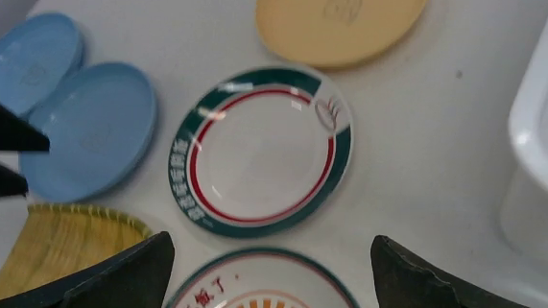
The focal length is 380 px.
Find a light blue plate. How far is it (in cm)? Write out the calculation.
Pixel: (98, 119)
Edges: (32, 190), (145, 77)
Size in pixels = √((145 - 32)² + (190 - 77)²) = 160 px
Real size ≈ 19.7 cm
Depth = focal length × real size / size in pixels = 380 × 19.7 / 160 = 46.8 cm
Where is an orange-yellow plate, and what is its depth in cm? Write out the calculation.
Pixel: (323, 16)
Edges: (256, 17), (417, 17)
Size in pixels = 417 - 256 = 161 px
Real size ≈ 18.5 cm
Depth = focal length × real size / size in pixels = 380 × 18.5 / 161 = 43.7 cm
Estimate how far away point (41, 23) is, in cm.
58.9
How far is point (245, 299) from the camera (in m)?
0.344
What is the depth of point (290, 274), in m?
0.337
